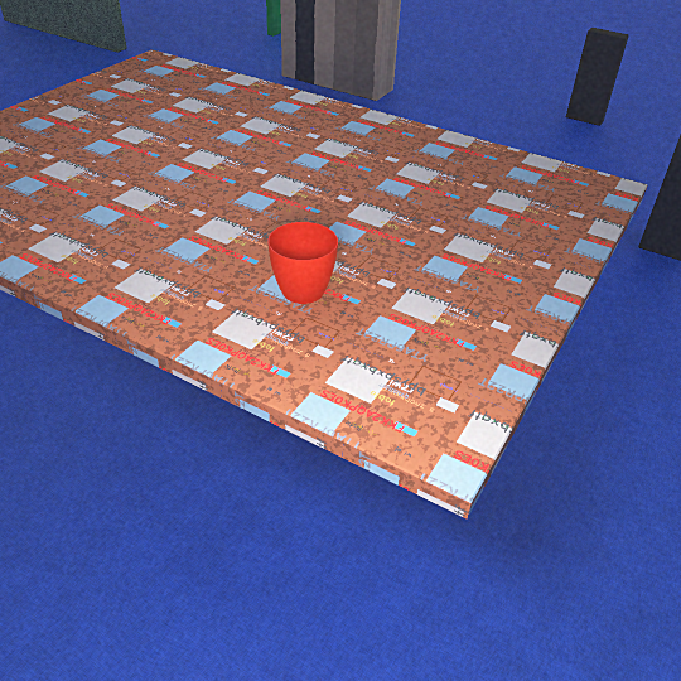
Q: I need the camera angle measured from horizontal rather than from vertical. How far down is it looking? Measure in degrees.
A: 41
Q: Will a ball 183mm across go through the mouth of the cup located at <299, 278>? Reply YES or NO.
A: NO
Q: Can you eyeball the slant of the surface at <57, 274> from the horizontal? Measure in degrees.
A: 0
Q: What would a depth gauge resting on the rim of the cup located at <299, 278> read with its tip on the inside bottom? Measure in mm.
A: 76
